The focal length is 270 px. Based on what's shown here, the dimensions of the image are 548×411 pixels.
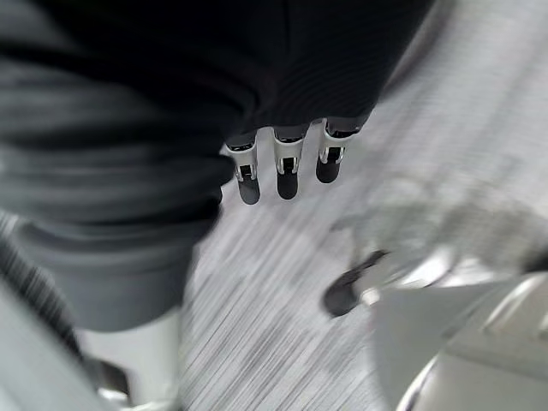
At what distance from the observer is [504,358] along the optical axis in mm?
186

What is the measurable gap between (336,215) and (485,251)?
31.1 centimetres

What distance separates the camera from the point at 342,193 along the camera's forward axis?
59.1 centimetres

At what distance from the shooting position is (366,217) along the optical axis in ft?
1.938

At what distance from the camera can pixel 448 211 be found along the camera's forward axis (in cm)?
56.7

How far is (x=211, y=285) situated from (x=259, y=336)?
17.3 cm

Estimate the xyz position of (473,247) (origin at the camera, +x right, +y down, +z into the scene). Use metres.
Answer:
(0.444, 0.060, 0.567)

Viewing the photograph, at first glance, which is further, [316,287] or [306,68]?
[316,287]

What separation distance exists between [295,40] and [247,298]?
654 mm

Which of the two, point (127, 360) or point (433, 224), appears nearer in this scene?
point (127, 360)

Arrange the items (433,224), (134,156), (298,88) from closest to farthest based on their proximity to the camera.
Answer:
(134,156) → (298,88) → (433,224)

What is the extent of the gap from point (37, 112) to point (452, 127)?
68.6cm

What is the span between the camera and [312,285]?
63.0cm

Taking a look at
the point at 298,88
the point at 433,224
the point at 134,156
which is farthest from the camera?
the point at 433,224

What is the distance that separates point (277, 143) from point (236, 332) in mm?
632

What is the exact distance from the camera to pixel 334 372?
0.651 meters

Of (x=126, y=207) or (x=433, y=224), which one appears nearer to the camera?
(x=126, y=207)

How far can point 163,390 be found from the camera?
0.091 m

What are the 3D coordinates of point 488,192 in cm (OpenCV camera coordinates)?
(46.6, -5.4, 55.5)

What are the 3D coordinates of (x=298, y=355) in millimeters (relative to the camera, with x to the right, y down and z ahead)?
(91, 335, 661)

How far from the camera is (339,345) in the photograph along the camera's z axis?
63.9 cm

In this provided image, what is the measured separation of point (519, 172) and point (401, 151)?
23.5 cm

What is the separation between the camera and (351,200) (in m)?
0.591
